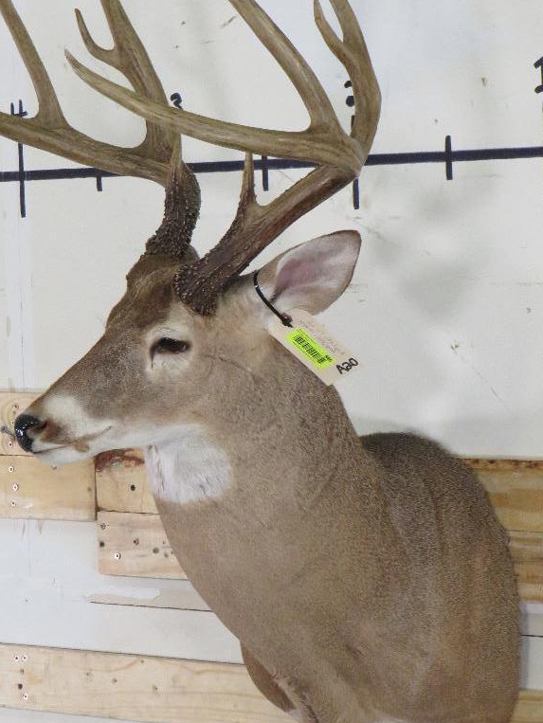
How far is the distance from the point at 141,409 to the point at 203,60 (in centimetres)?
105

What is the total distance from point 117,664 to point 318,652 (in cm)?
84

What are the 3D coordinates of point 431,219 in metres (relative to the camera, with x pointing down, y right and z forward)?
(-0.31, 0.35, 2.25)

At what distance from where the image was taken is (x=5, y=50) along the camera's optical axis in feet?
8.42

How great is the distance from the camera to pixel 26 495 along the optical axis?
2.58 metres

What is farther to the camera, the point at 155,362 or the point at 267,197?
the point at 267,197

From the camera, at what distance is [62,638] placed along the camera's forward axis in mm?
2614

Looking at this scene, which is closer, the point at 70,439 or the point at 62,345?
the point at 70,439

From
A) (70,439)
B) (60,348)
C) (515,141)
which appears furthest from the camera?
(60,348)

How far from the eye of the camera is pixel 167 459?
1789mm

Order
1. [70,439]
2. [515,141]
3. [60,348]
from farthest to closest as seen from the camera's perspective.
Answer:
[60,348]
[515,141]
[70,439]

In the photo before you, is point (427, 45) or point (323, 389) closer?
point (323, 389)

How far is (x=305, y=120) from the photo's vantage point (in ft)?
7.61

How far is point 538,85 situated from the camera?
2142 mm

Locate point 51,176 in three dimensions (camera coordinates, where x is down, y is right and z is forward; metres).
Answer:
(-0.46, -0.55, 2.56)

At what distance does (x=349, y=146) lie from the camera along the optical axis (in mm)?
1700

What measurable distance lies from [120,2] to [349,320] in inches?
33.9

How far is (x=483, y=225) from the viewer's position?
2.21 meters

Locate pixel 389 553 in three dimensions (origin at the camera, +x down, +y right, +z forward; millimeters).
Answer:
(350, 215, 1892)

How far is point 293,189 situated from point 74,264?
961mm

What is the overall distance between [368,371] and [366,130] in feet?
2.30

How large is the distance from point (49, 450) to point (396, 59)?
116 cm

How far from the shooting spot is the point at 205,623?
2.49 meters
